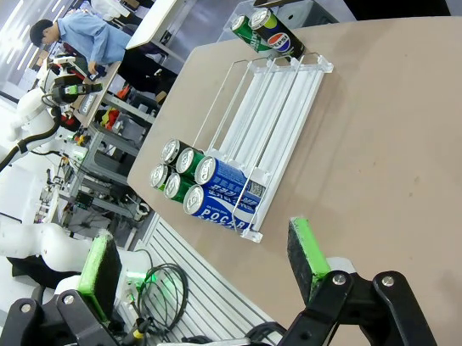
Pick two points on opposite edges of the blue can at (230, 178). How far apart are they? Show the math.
Physical size ≈ 5.1 cm
Edge pixels: (223, 194), (235, 168)
Size in pixels = √((235 − 223)² + (194 − 168)²) = 29 px
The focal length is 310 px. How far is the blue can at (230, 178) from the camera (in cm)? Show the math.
Depth = focal length × physical size ÷ size in pixels = 310 × 5.1 ÷ 29 = 54.5 cm
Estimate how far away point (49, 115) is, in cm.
90.5
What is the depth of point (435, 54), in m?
0.419
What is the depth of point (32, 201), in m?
2.215
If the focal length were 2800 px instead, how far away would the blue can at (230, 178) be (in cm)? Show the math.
Depth = focal length × physical size ÷ size in pixels = 2800 × 5.1 ÷ 29 = 492.4 cm
